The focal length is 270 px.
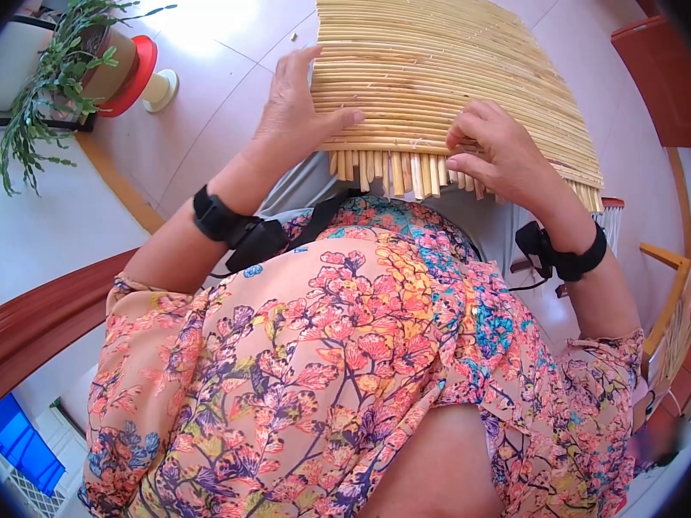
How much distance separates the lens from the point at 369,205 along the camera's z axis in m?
0.309

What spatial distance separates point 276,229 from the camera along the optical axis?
0.807 ft

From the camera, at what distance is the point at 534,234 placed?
0.236 metres

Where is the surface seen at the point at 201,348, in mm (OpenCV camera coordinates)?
(-89, 56, 141)

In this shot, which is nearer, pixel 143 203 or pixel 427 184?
pixel 427 184

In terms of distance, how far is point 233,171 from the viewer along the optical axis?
0.699 ft

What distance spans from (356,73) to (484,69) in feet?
0.586

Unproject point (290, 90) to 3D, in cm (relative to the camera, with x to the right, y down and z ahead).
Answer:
(-4.8, -14.9, 19.7)

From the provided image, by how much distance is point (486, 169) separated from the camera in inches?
8.03

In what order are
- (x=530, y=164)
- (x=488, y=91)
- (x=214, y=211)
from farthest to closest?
(x=488, y=91)
(x=214, y=211)
(x=530, y=164)

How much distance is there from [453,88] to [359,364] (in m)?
0.312

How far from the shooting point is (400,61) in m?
0.252

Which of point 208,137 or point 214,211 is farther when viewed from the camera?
point 208,137

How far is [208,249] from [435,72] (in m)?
0.326

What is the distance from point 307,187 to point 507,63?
360 mm

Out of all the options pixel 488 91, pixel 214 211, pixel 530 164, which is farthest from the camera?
pixel 488 91

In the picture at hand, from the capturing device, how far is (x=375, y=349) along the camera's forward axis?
5.45 inches

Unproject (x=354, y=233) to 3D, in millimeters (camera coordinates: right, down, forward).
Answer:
(8, -24, 247)

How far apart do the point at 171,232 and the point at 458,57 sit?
40.0 cm

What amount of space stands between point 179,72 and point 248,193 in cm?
125.9

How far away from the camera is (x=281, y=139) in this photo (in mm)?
203

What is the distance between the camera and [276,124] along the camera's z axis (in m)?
0.201
